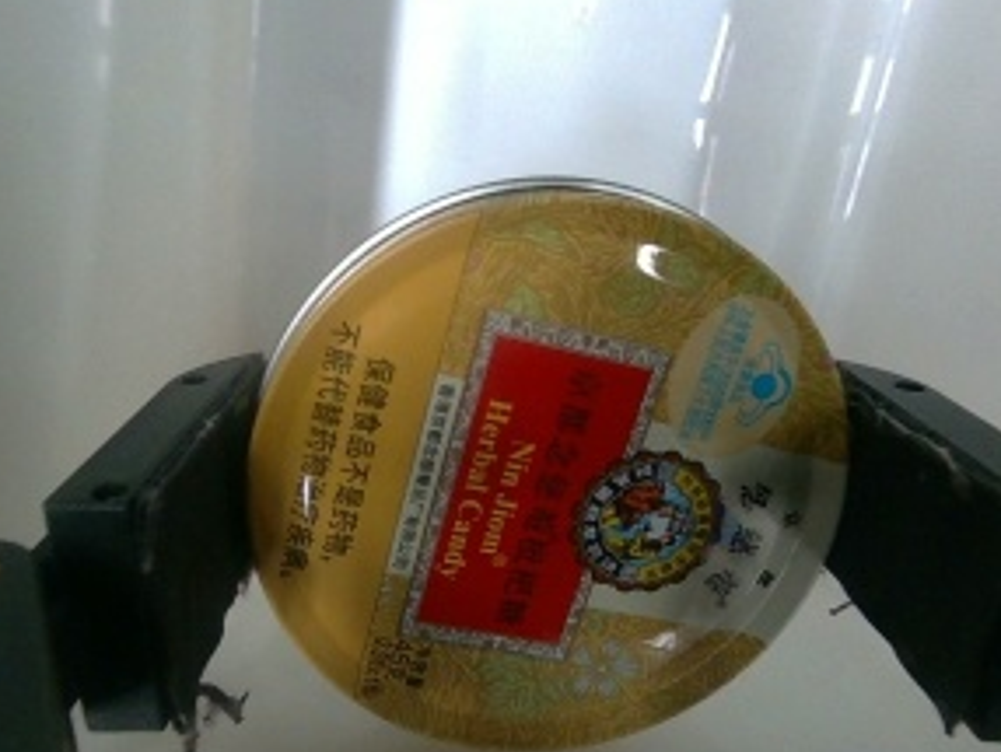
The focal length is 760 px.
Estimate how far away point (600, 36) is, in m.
0.18
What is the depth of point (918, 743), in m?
0.26
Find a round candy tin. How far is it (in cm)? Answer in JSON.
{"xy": [551, 445], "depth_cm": 8.2}
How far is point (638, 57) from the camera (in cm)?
18.5
